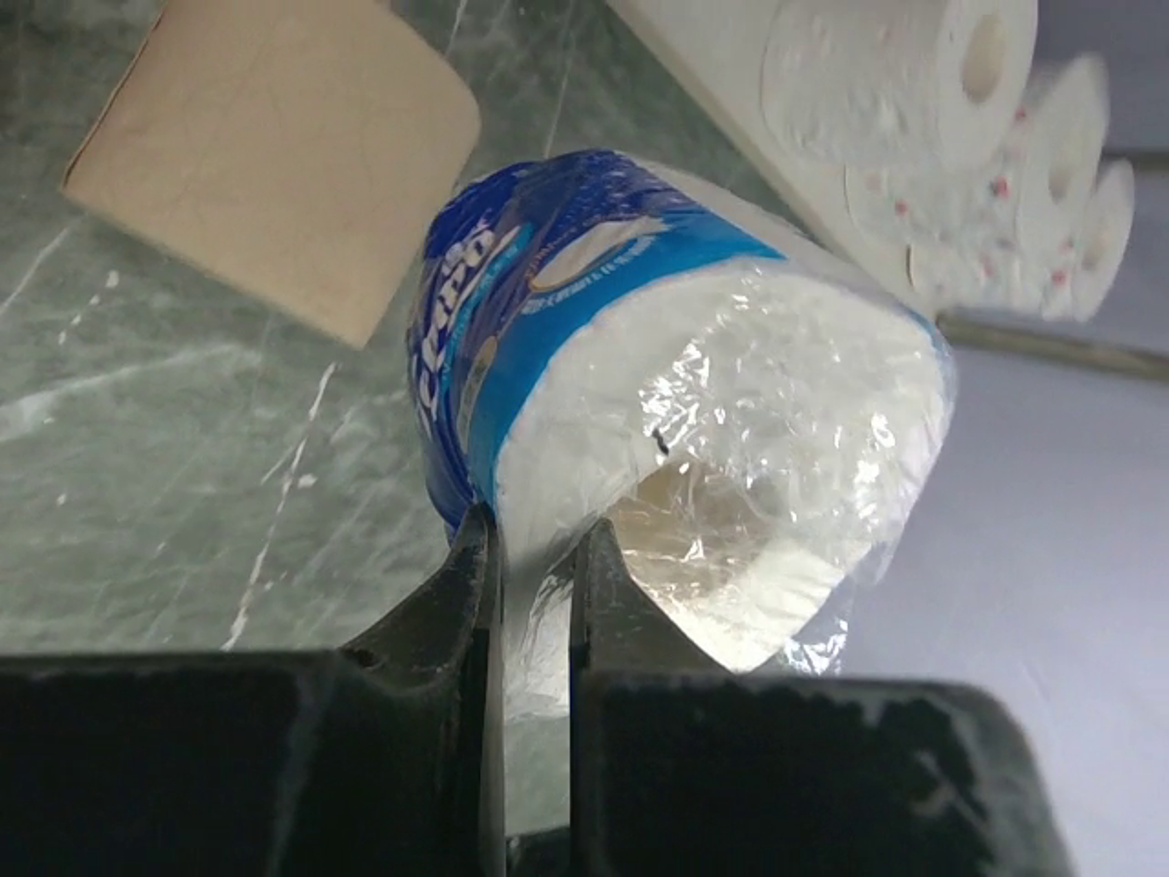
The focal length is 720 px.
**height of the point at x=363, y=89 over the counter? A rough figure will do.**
roughly 10 cm

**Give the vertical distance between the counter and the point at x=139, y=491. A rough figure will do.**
roughly 0 cm

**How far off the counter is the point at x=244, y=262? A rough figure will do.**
roughly 10 cm

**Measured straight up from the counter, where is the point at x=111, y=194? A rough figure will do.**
roughly 8 cm

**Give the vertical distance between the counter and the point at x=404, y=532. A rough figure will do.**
roughly 0 cm

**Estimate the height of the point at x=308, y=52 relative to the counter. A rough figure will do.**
roughly 10 cm

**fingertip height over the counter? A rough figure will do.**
roughly 25 cm

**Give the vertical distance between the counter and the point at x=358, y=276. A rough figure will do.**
roughly 10 cm

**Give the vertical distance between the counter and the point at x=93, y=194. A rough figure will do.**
roughly 7 cm

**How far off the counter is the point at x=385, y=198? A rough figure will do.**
roughly 10 cm

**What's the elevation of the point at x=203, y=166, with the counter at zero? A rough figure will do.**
roughly 9 cm

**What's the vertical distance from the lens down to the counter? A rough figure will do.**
roughly 36 cm

